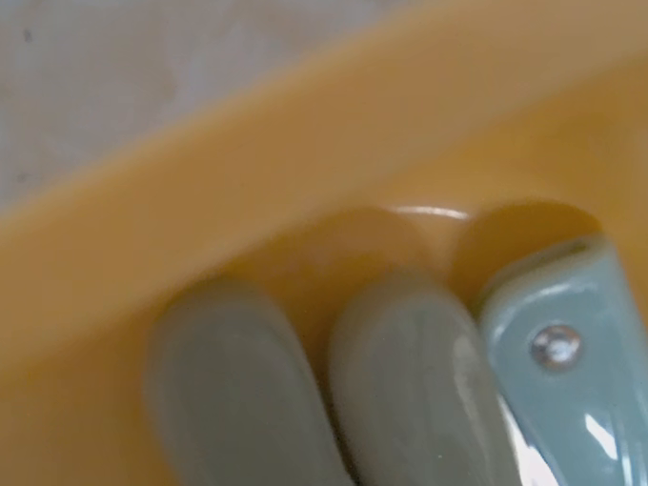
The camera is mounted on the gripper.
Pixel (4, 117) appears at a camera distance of 8 cm.
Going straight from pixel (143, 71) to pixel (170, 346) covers 3 cm.
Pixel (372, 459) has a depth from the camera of 9 cm.
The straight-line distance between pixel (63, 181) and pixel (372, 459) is 6 cm.
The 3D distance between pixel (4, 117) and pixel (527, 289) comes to 8 cm.
